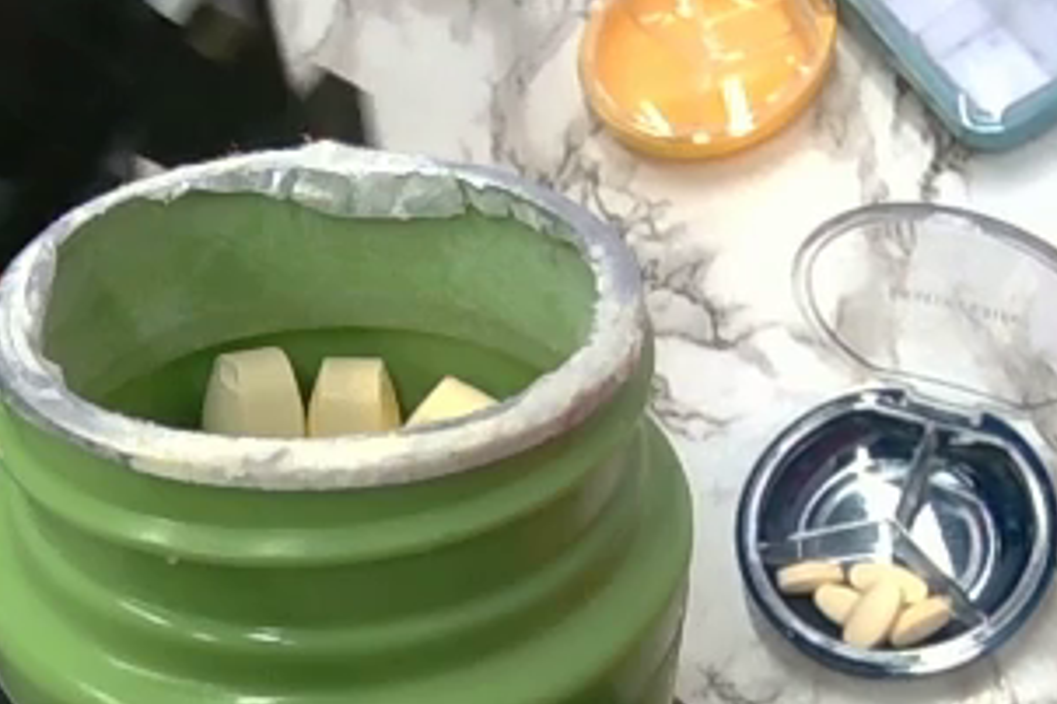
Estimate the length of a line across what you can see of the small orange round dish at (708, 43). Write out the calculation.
True size ≈ 7.3 cm
Opposite edges: (582, 47), (831, 47)
Apparent size = 831 - 582 = 249 px
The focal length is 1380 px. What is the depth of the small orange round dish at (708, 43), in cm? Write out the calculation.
Distance = focal length · true size / apparent size = 1380 · 7.3 / 249 = 40.5 cm
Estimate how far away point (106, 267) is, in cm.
9.5
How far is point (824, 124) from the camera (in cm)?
39.8
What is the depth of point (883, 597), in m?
0.324
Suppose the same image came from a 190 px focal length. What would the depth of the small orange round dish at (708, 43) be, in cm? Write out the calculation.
Distance = focal length · true size / apparent size = 190 · 7.3 / 249 = 5.6 cm
